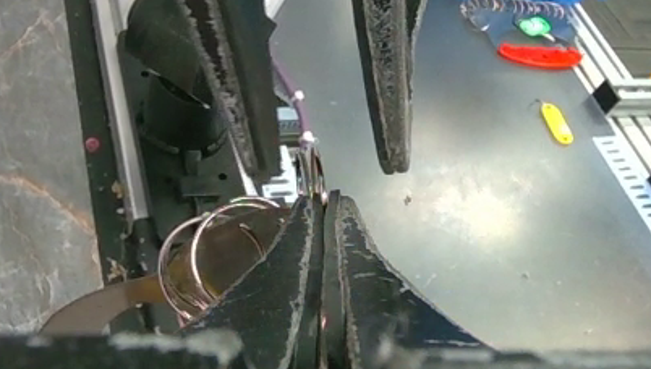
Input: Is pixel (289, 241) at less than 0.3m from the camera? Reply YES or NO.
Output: YES
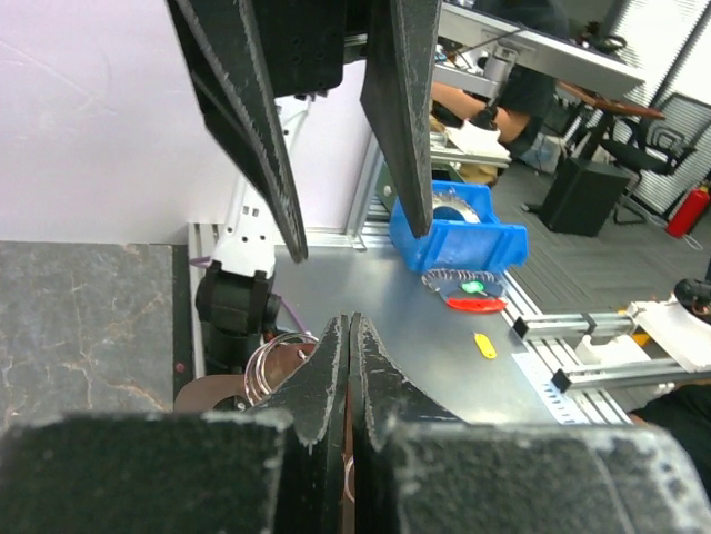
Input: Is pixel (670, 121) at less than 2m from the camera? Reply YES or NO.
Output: NO
